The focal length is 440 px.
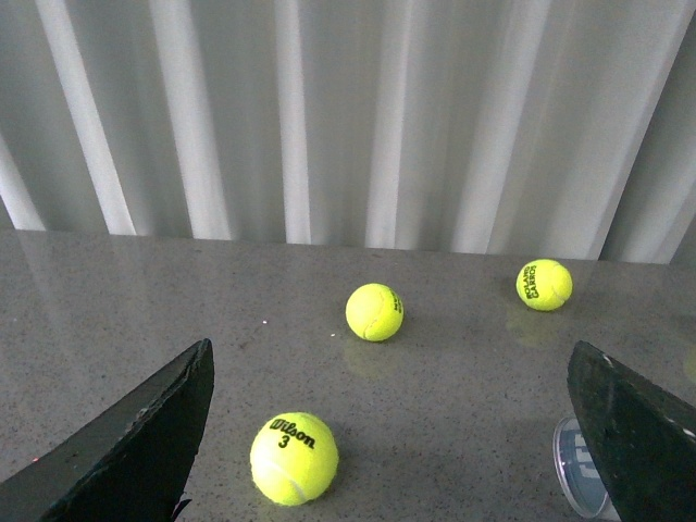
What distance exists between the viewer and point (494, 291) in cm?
62.4

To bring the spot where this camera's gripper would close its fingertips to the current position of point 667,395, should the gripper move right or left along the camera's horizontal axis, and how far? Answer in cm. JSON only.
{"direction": "right", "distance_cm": 5.1}

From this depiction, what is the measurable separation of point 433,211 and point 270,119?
0.288 metres

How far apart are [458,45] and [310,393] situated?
1.549 ft

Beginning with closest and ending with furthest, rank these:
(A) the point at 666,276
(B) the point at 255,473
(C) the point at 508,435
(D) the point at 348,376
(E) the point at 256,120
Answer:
(B) the point at 255,473 → (C) the point at 508,435 → (D) the point at 348,376 → (E) the point at 256,120 → (A) the point at 666,276

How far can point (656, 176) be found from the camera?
0.654 metres

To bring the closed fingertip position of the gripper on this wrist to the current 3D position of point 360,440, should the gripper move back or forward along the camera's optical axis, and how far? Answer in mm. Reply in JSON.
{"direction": "forward", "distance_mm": 295}

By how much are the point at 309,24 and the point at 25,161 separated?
48.7 cm

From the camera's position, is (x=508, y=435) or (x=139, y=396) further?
(x=508, y=435)

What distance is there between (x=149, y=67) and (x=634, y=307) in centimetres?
75.8

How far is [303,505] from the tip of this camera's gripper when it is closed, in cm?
29.6

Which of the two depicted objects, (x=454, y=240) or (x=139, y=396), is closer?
(x=139, y=396)

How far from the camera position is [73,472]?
0.200 ft

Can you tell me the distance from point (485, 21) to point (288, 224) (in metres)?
0.397

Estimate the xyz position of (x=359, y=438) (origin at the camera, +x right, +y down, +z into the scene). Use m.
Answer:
(0.011, 0.158, 0.398)

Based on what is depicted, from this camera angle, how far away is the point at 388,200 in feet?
2.196

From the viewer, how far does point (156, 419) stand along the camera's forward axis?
0.243 feet

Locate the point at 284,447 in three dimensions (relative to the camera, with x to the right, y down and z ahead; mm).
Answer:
(-47, 133, 319)

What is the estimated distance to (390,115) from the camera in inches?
23.70

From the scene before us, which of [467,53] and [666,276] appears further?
[666,276]

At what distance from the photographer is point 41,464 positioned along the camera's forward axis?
6.2 cm

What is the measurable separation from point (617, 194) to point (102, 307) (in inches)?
29.28

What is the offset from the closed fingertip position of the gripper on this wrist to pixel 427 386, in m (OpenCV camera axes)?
(0.076, 0.105, 0.356)

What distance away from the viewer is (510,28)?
544 mm

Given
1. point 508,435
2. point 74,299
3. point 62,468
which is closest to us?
point 62,468

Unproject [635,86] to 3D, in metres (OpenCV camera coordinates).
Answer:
(0.385, -0.242, 0.574)

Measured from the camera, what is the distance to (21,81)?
0.607m
